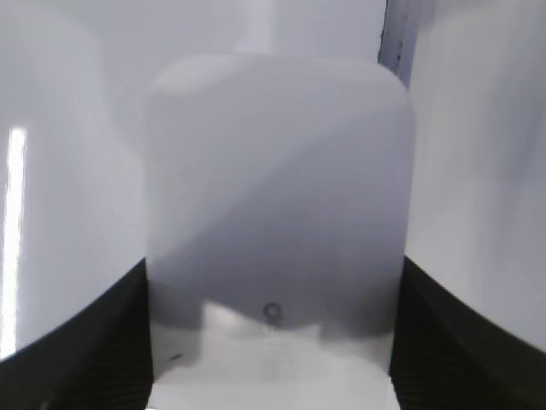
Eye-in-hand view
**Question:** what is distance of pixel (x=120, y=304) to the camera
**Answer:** Roughly 88 mm from the viewpoint.

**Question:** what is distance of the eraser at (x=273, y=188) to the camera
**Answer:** Roughly 100 mm from the viewpoint.

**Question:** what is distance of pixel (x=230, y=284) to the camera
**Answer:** Roughly 104 mm from the viewpoint.

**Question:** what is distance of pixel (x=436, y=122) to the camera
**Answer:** Roughly 245 mm from the viewpoint.

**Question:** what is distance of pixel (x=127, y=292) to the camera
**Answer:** Roughly 92 mm from the viewpoint.

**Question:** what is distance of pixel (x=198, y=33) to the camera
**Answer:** Roughly 238 mm from the viewpoint.

